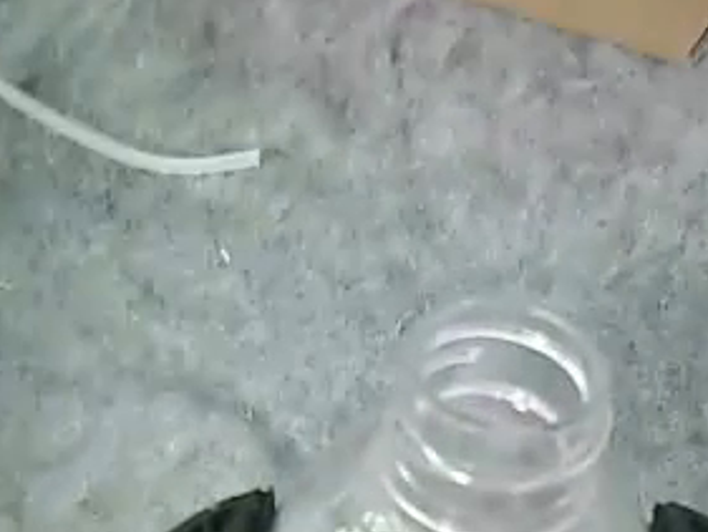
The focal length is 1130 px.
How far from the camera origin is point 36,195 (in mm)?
235

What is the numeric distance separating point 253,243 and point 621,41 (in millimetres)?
82

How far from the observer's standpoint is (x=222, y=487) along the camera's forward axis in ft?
0.735

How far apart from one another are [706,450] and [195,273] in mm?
106

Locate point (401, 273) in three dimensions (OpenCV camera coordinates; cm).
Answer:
(0.9, 0.1, 22.3)

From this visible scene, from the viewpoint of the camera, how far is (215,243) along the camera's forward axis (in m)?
0.229

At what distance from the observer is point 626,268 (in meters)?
0.218

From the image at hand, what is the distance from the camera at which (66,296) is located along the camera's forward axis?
0.232 m

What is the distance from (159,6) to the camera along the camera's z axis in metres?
0.235

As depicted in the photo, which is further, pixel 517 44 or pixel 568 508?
pixel 517 44

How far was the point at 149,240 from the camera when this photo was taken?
0.231m

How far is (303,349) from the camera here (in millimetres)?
225

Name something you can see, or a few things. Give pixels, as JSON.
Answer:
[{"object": "bottle", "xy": [500, 427]}]

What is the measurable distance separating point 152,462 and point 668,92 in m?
0.125

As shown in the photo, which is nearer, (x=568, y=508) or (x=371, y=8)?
(x=568, y=508)

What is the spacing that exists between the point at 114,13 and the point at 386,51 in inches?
2.16

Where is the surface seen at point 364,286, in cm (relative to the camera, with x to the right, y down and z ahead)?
(0.2, 0.4, 22.4)
